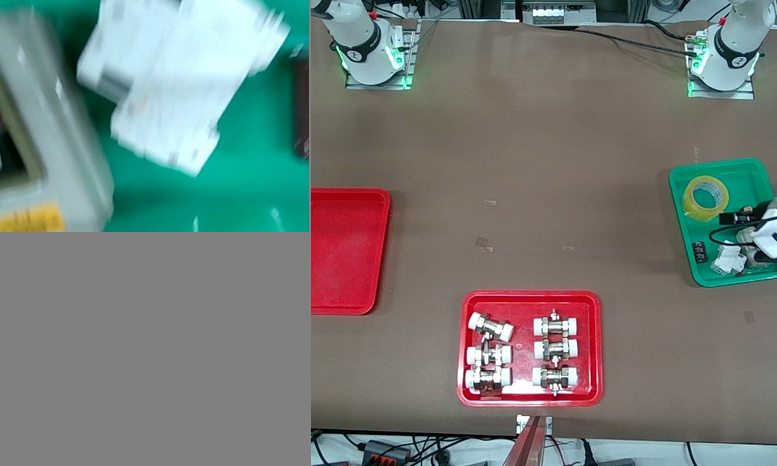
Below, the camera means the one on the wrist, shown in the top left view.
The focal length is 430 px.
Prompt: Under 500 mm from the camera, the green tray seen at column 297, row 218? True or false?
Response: True

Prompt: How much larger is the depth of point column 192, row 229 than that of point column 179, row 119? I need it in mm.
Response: ~57 mm

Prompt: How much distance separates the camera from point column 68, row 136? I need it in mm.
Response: ~180 mm

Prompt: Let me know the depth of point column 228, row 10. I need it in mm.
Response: ~170 mm

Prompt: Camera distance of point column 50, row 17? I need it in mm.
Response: ~204 mm

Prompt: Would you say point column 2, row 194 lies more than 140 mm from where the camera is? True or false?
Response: True

